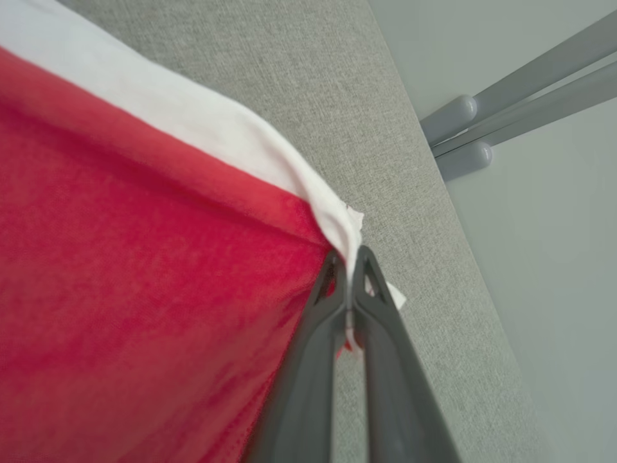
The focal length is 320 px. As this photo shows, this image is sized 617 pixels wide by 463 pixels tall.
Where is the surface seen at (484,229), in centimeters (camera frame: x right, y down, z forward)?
(27.6, -0.4, 47.5)

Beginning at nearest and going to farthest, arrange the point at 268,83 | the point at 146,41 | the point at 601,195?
1. the point at 146,41
2. the point at 268,83
3. the point at 601,195

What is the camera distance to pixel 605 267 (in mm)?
357

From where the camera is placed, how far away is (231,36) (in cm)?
16.2

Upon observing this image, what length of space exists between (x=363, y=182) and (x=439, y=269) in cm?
8.4

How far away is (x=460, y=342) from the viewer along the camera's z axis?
0.210m

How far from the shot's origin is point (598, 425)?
44.1 centimetres

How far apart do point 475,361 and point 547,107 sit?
1.025 feet

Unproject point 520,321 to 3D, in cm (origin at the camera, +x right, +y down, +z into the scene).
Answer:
(34.3, 14.5, 48.2)

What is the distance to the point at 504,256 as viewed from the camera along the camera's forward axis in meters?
0.464

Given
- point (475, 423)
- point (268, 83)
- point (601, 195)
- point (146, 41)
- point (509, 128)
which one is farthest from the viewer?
point (509, 128)

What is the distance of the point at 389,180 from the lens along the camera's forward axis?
20.2 cm

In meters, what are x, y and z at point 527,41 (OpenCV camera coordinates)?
(0.253, -0.221, 0.338)

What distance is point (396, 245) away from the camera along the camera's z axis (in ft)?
0.640

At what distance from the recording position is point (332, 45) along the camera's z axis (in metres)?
0.197

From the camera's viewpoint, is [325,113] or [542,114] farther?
[542,114]

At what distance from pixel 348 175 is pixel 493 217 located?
0.373 m

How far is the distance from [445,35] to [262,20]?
354 mm

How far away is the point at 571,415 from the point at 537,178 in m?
0.406

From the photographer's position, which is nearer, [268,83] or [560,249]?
[268,83]

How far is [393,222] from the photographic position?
0.198 meters

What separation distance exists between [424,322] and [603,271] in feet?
1.116

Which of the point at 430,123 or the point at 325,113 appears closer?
the point at 325,113
